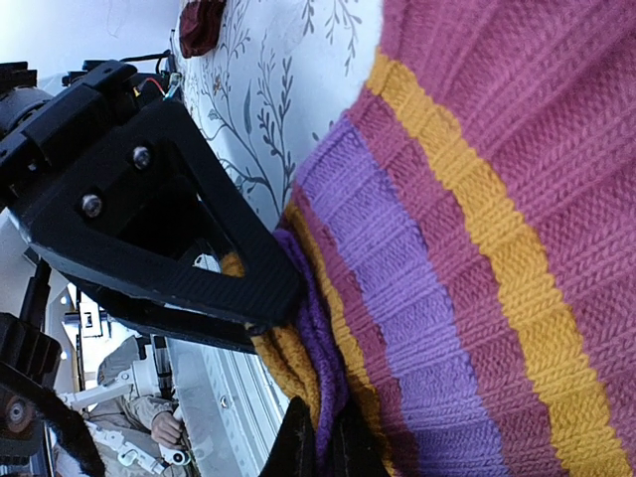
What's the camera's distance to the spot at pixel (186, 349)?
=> around 367mm
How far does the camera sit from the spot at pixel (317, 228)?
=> around 84mm
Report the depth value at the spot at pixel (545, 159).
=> around 38mm
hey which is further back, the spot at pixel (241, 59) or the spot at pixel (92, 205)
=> the spot at pixel (241, 59)
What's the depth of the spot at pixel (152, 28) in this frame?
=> around 493mm
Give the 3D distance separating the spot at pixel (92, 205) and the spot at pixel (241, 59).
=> around 124mm
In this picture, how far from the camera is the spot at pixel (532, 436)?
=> around 40mm
